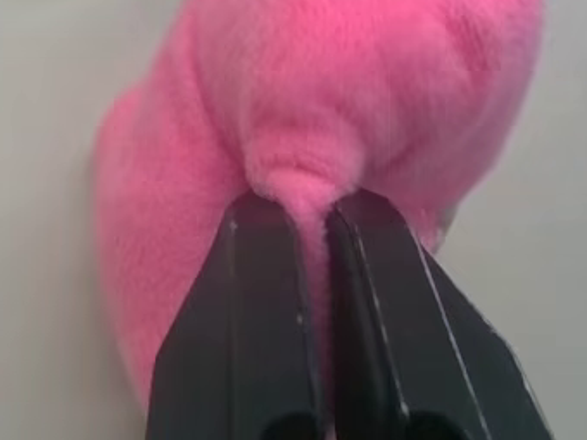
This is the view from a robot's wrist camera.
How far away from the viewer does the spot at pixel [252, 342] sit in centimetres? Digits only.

6.5

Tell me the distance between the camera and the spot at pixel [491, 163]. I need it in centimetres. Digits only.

10.5

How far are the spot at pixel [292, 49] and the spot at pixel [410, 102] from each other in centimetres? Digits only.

1.7

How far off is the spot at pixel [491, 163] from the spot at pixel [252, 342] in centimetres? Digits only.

5.6

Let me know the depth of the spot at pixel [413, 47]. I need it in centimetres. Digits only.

8.5

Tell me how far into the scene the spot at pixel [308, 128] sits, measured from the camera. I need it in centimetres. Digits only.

8.4

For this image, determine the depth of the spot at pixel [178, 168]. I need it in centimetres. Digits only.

10.2

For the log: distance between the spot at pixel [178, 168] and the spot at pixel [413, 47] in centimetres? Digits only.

3.9

